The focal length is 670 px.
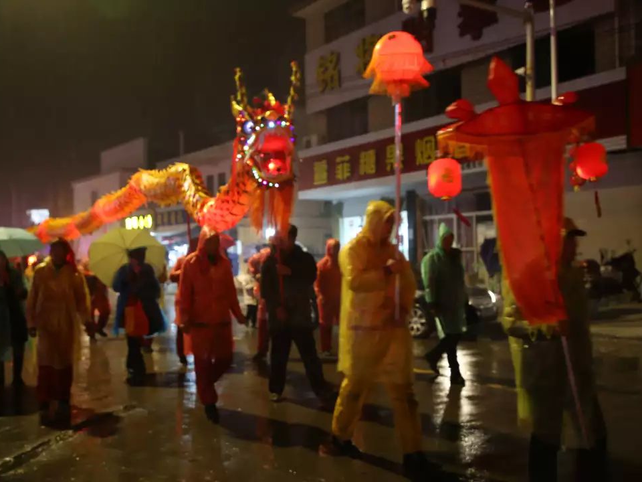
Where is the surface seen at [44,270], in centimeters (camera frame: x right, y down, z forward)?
(-293, 31, 711)

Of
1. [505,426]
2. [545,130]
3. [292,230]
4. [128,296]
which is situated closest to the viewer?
[545,130]

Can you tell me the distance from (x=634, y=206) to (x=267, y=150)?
10772 millimetres

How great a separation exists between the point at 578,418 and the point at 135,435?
398 centimetres

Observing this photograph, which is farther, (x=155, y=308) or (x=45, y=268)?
(x=155, y=308)

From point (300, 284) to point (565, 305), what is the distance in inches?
131

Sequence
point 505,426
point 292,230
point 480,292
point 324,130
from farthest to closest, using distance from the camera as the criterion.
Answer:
point 324,130
point 480,292
point 292,230
point 505,426

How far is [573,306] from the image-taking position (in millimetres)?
4736

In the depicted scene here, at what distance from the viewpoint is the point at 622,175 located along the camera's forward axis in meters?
15.9

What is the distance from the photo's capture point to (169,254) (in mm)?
34256

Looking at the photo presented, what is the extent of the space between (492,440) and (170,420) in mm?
3215

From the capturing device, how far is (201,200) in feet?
33.8

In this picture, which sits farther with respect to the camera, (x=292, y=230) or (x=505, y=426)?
(x=292, y=230)

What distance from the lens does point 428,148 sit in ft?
61.3

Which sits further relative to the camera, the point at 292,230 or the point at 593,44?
the point at 593,44

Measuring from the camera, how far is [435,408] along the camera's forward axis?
712cm

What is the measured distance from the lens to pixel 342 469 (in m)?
5.25

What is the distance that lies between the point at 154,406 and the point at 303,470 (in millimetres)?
2932

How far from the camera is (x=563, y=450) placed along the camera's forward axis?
5536mm

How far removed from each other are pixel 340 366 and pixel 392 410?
1933mm

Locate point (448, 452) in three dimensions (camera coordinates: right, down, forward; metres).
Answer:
(1.05, 1.75, 5.61)

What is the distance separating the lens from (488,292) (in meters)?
13.9

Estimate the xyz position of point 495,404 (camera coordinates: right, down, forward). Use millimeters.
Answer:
(1862, 1749, 7249)
